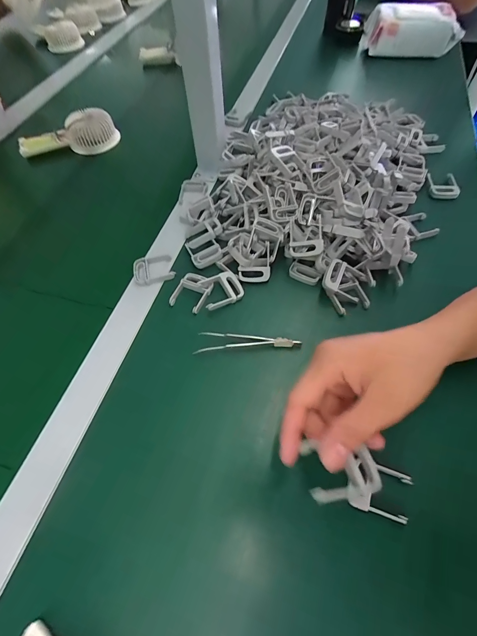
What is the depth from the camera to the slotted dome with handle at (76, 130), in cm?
56.7
